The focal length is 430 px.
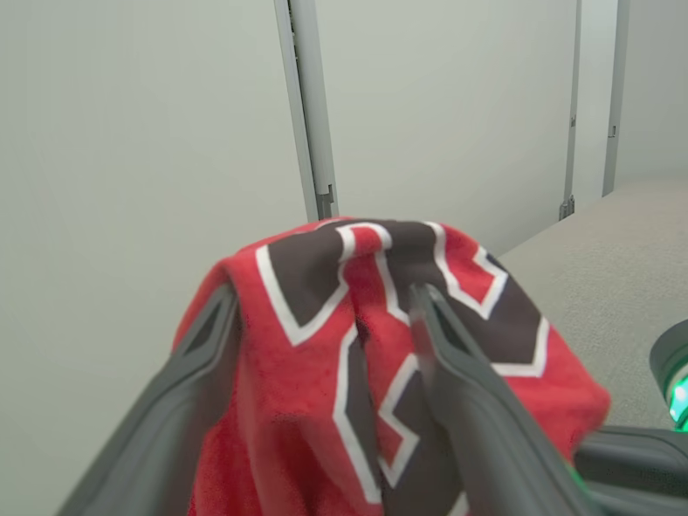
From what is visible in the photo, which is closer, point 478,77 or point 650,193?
point 650,193

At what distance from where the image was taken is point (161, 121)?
564mm

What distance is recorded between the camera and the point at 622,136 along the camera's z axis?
1.264 metres

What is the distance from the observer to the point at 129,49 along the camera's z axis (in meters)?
0.521

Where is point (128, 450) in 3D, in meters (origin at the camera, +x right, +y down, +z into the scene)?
(-0.032, 0.029, 0.062)

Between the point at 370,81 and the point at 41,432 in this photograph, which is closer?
the point at 41,432

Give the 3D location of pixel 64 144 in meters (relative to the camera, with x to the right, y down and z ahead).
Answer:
(-0.329, -0.134, 0.494)

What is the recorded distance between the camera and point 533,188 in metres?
1.341

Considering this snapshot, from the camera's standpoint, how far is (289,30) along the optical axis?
67.1 centimetres

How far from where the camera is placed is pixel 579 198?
1.454m

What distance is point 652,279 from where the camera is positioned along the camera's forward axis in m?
0.574

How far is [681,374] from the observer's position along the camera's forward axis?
151 millimetres

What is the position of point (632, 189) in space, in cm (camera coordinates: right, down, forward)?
(66.9, -15.8, 98.3)

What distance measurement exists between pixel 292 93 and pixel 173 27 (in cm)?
20.2

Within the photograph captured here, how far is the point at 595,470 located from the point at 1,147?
1.921 ft

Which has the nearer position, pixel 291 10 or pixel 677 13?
pixel 291 10

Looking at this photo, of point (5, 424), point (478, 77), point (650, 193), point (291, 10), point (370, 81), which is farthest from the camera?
point (478, 77)

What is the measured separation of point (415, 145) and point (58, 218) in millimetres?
680

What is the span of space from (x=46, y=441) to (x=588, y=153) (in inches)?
61.04

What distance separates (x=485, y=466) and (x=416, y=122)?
0.914m

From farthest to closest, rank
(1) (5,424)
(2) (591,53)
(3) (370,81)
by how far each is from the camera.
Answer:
(2) (591,53)
(3) (370,81)
(1) (5,424)

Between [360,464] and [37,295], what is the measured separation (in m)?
0.557

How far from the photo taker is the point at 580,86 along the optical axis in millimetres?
1327
